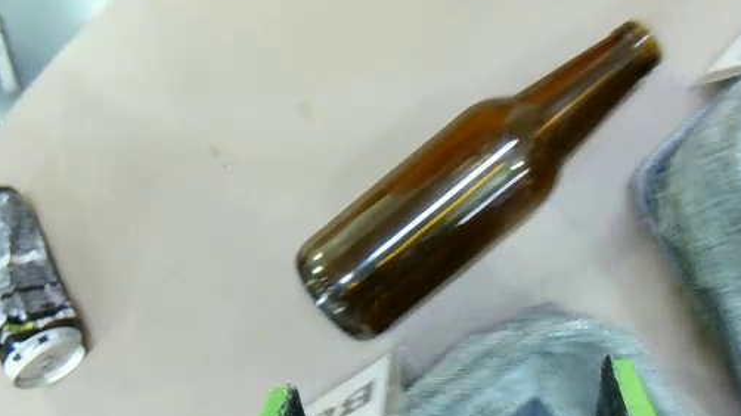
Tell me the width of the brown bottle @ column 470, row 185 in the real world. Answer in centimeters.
5.1 cm
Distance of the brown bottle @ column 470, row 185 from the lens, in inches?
8.2 in
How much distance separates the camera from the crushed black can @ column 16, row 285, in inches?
11.2 in
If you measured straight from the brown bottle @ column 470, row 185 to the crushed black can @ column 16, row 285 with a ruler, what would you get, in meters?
0.268 m
